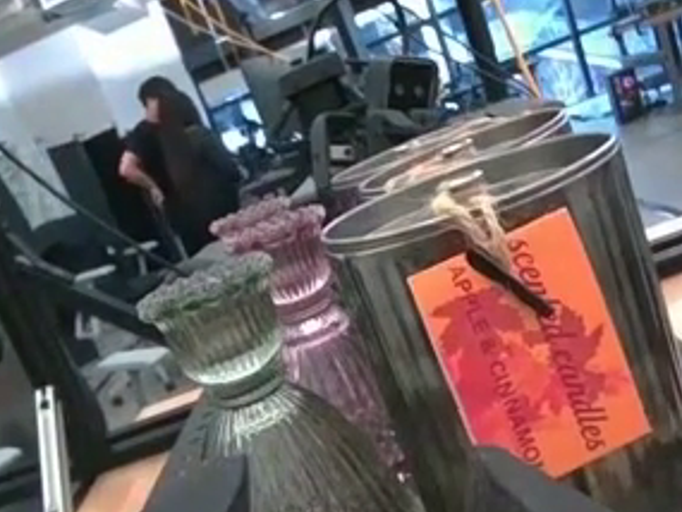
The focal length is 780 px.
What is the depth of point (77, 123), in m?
4.925
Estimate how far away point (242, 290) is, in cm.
20.9
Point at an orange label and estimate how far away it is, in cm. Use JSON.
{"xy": [534, 369], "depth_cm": 15.3}
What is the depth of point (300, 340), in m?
0.282
